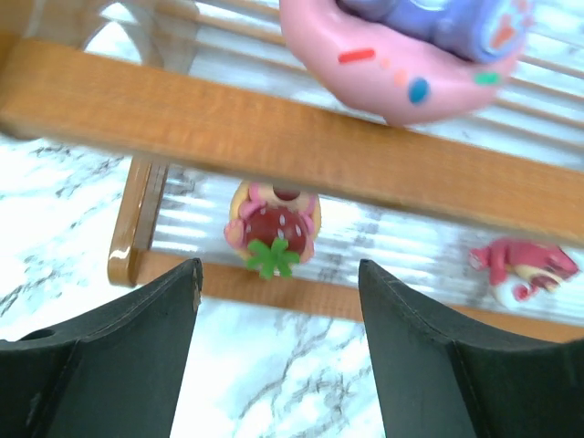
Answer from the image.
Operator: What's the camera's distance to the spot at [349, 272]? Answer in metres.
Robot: Maybe 0.244 metres.
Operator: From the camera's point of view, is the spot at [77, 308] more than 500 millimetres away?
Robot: no
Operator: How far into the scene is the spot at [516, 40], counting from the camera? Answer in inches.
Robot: Roughly 2.9 inches from the viewpoint.
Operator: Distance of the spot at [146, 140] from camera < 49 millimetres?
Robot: no
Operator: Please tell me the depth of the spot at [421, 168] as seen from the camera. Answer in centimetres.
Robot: It's roughly 8.7 centimetres from the lens.
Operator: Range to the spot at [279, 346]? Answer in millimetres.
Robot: The spot at [279, 346] sits about 232 millimetres away.
